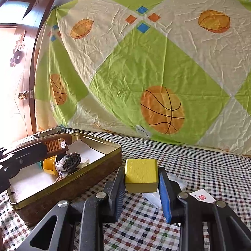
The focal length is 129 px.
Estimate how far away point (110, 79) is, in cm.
42.6
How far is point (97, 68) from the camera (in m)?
0.42
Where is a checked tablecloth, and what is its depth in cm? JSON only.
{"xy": [233, 181], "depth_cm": 25.3}
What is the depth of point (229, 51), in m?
0.28
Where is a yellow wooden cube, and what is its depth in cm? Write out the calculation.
Pixel: (141, 174)
Opposite edges: (124, 176), (158, 175)
Apparent size = sqrt((158 - 124)^2 + (176 - 175)^2) = 34 px
Real size ≈ 2.8 cm
Depth = focal length * real size / apparent size = 129 * 2.8 / 34 = 10.6 cm
